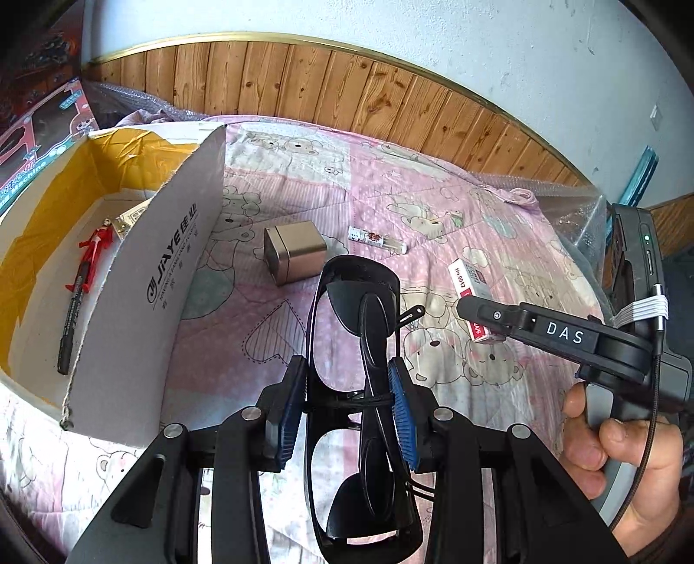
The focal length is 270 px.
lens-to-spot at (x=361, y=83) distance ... 44.8 cm
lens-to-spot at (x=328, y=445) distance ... 19.2 cm
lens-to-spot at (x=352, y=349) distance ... 25.0 cm
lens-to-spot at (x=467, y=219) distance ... 47.7 cm
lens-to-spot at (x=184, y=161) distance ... 16.1 cm
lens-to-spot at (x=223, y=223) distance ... 30.1 cm
